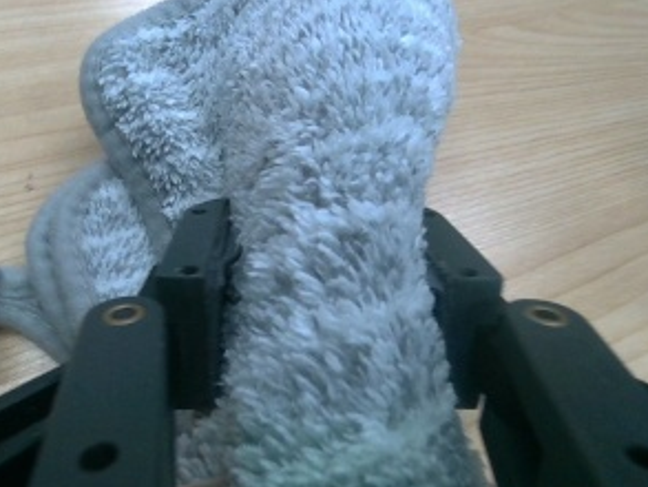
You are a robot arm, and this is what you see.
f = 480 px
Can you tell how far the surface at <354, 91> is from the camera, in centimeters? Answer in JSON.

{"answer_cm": 9.4}

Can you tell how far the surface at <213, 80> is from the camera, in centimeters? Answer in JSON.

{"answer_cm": 12.3}

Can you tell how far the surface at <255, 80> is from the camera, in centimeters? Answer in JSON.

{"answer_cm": 10.1}

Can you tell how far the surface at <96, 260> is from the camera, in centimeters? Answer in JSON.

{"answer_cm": 10.8}

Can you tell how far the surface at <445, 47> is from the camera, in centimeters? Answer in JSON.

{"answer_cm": 10.7}

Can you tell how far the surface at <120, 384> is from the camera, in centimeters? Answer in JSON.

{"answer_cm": 5.8}

